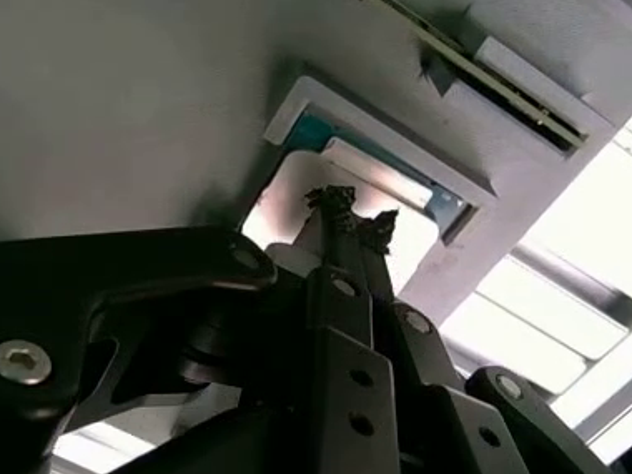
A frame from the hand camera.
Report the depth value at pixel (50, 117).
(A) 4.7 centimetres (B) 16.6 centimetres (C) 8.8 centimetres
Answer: (B)
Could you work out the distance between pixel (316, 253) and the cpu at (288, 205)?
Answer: 2.1 centimetres
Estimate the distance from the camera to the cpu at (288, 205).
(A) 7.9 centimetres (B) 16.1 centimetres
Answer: (B)
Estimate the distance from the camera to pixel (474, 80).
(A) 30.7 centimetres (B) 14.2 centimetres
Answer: (B)
